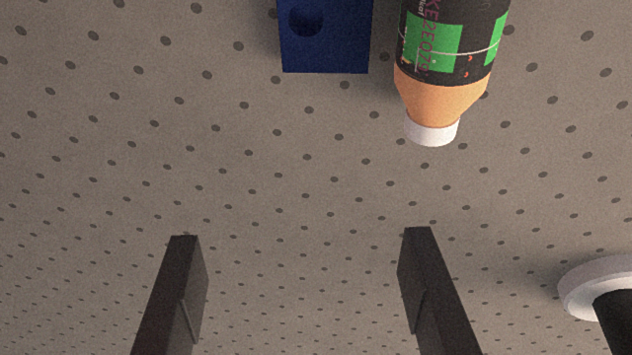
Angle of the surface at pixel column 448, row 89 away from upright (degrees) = 89°
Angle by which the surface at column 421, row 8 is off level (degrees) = 46°
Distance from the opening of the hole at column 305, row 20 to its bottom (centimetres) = 1.1 centimeters
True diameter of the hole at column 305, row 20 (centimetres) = 1.9 centimeters
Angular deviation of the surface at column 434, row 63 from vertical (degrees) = 68°
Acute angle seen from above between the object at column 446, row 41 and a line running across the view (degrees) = 88°
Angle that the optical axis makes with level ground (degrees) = 44°
